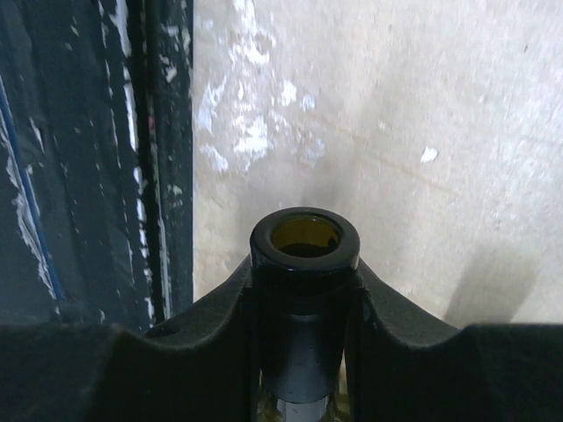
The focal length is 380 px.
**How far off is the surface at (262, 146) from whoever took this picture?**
0.162 m

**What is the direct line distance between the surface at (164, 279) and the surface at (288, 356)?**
0.123 m

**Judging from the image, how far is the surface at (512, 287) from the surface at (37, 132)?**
0.226 m

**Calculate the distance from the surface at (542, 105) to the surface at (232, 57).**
0.112 m

